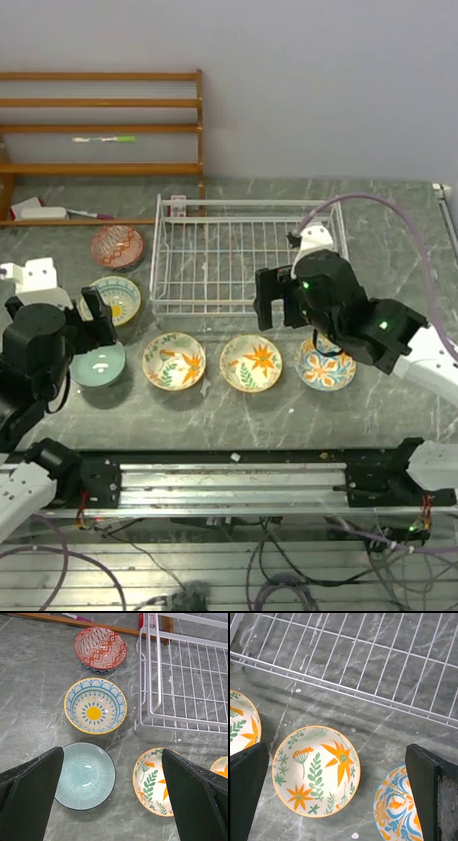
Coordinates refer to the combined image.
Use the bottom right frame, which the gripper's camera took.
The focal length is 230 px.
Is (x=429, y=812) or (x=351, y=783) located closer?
(x=429, y=812)

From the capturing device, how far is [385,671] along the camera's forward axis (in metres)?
0.371

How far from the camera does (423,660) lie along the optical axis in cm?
36.7

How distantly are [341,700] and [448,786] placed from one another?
294 mm

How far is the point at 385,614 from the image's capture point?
0.380 m

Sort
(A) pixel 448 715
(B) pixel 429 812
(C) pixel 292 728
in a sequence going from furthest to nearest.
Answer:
(C) pixel 292 728, (A) pixel 448 715, (B) pixel 429 812

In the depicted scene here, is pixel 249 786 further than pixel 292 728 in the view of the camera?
No

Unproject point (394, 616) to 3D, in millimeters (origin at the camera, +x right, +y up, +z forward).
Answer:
(84, 183, 377)

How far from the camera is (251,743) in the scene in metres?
0.375

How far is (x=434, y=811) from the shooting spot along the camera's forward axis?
0.107 meters

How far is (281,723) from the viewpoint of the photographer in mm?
383

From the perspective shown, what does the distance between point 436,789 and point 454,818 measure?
0.017m

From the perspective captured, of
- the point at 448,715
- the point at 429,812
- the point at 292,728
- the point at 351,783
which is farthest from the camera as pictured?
the point at 292,728

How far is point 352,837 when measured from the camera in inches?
13.91

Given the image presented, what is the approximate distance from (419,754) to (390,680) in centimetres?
26.0

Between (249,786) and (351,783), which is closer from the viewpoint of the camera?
(249,786)

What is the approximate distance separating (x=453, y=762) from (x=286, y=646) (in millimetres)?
328

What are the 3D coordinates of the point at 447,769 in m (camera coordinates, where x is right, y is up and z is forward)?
(0.044, -0.018, 0.099)

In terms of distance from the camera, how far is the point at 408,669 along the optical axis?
0.368m

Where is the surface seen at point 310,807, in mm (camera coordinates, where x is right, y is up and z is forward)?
(-46, -110, 321)

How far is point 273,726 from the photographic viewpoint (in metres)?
0.384

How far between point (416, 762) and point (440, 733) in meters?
0.247

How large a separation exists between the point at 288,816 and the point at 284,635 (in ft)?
0.985
